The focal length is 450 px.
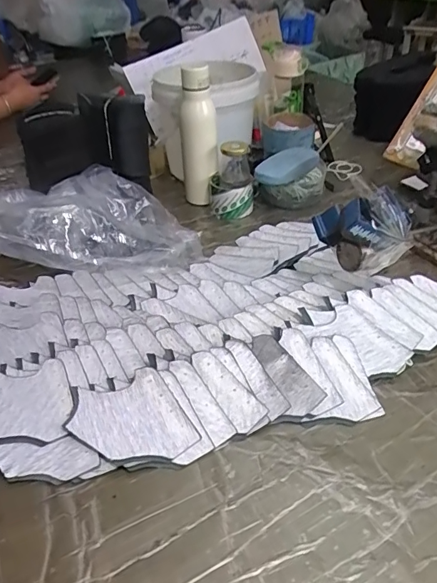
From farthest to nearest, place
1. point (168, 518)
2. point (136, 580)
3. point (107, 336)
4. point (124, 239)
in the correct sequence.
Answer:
point (124, 239), point (107, 336), point (168, 518), point (136, 580)

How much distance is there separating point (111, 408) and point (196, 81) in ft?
1.828

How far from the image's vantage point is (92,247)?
0.627 m

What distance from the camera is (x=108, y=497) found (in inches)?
16.46

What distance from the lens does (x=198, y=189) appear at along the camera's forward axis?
864mm

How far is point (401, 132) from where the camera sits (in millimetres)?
792

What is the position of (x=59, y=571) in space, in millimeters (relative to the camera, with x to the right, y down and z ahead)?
(-130, 229, 369)

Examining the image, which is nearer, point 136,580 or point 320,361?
point 136,580

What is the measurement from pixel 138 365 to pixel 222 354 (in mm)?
97

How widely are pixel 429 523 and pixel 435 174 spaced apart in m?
0.493

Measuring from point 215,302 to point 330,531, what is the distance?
31.8 centimetres

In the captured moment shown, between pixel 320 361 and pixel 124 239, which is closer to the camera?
pixel 320 361

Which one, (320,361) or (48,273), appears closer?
(320,361)

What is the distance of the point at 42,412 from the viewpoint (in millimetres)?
480

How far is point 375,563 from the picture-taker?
0.368 metres

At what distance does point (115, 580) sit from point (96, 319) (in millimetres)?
309

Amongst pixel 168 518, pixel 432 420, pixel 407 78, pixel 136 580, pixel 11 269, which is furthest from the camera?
pixel 407 78

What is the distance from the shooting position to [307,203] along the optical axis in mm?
848

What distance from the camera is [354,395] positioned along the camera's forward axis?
0.495 meters

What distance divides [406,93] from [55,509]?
1154mm

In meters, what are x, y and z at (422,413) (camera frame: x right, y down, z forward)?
(0.218, 0.130, 0.482)

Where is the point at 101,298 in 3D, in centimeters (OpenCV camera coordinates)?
(-16.6, 0.9, 63.7)

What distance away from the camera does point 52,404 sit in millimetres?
486
